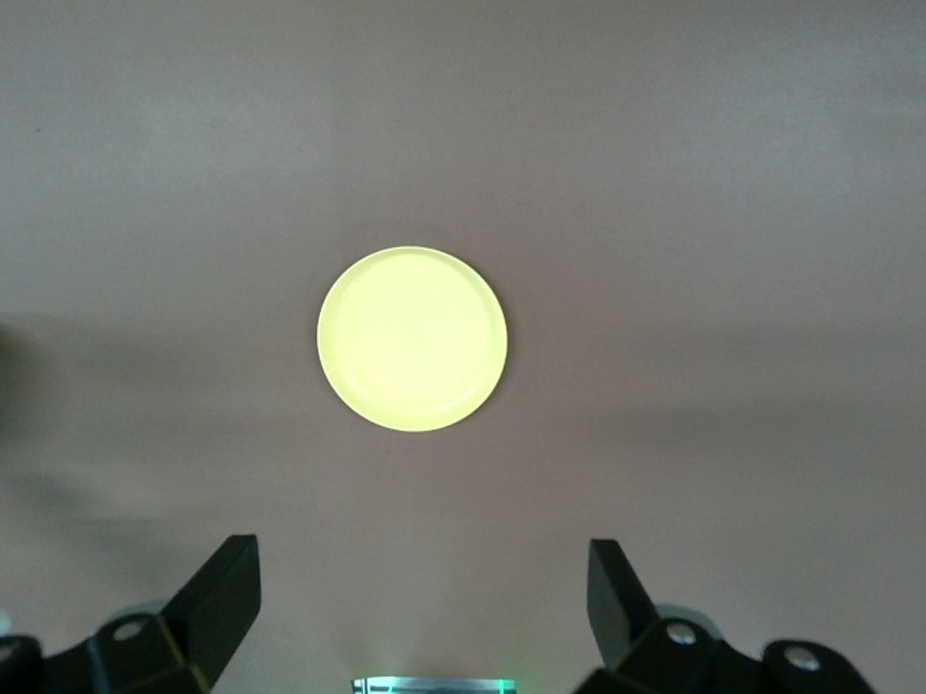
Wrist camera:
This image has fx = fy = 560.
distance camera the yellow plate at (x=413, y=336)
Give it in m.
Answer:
0.560
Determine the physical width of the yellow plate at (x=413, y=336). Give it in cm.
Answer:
18.5
